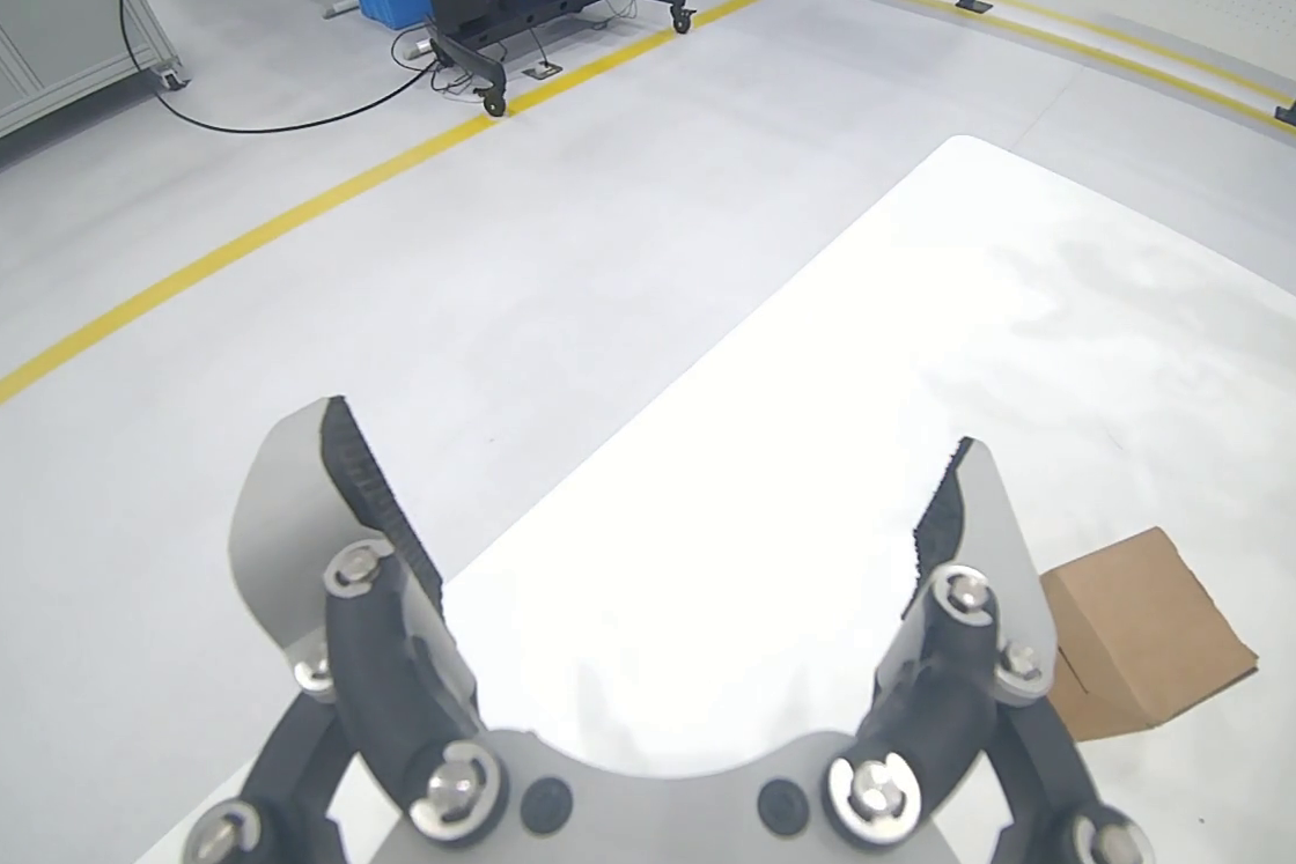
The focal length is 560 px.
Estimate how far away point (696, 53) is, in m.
2.17
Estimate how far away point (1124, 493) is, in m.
0.40
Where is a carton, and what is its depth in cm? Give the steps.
Location: (1143, 636)
Opposite edges: (1086, 556), (1175, 716)
Span in pixels = sqrt((1175 - 1086)**2 + (716 - 556)**2) = 183 px
True span ~ 7.8 cm
Distance from the camera = focal length * true span / span in pixels = 560 * 7.8 / 183 = 23.9 cm
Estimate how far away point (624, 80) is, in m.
2.03
